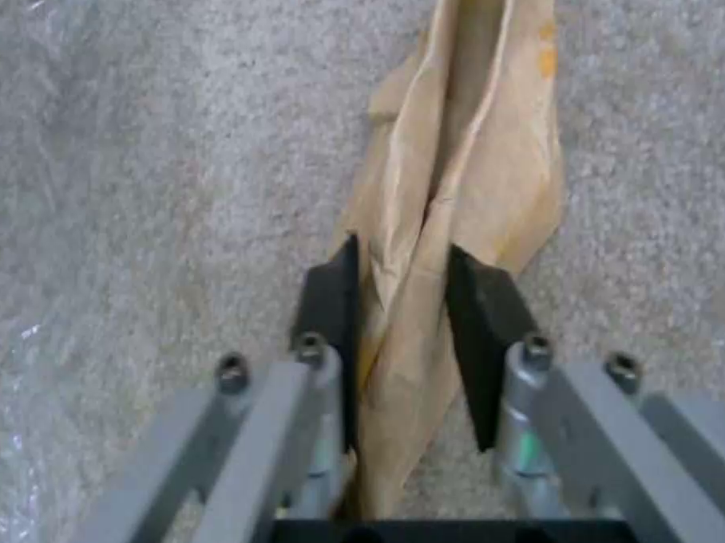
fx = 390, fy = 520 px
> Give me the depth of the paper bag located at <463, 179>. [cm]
The paper bag located at <463, 179> lies at roughly 13.1 cm from the camera.
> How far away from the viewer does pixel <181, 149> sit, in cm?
Pixel <181, 149> has a depth from the camera of 20.9 cm.
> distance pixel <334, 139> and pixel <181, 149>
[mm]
Measured point to point, pixel <334, 139> and pixel <181, 149> are 84 mm apart.
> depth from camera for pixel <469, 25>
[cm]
Pixel <469, 25> has a depth from the camera of 14.1 cm.
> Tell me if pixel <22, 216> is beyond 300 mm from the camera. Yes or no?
No.
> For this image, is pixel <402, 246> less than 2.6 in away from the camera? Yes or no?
No.
